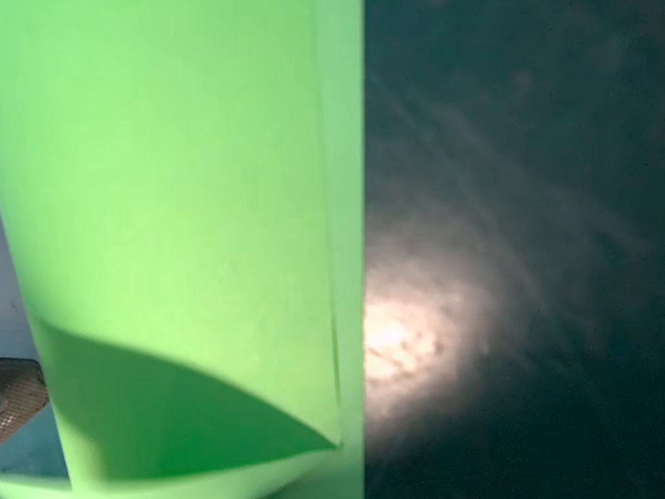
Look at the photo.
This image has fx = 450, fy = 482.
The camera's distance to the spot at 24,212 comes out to 4 inches.
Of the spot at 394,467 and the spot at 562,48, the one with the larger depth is the spot at 394,467.
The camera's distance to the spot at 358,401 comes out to 3 inches.
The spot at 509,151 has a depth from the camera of 2 inches.
